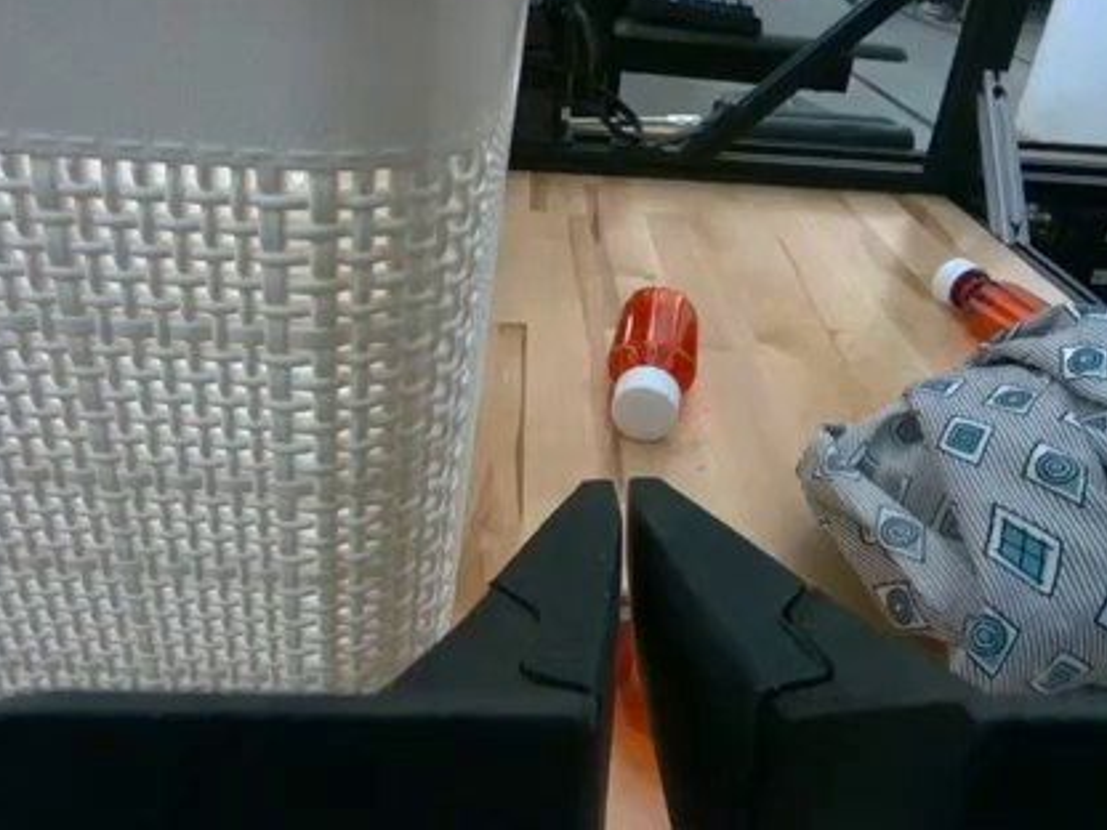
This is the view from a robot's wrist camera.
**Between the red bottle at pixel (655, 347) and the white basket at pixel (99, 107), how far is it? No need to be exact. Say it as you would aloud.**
Three hundred twenty-four millimetres

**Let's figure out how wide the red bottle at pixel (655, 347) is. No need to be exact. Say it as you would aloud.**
Forty-one millimetres

